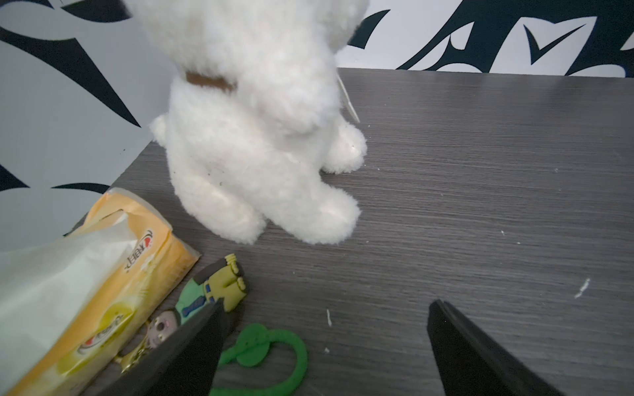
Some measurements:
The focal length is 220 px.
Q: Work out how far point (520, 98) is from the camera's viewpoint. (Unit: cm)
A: 33.5 cm
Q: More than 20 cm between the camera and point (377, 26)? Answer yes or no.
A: Yes
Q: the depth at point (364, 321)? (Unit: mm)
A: 152 mm
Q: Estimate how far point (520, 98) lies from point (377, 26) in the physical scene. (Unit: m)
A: 0.248 m
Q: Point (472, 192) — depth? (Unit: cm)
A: 21.9 cm
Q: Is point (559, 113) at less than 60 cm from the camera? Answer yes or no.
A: Yes
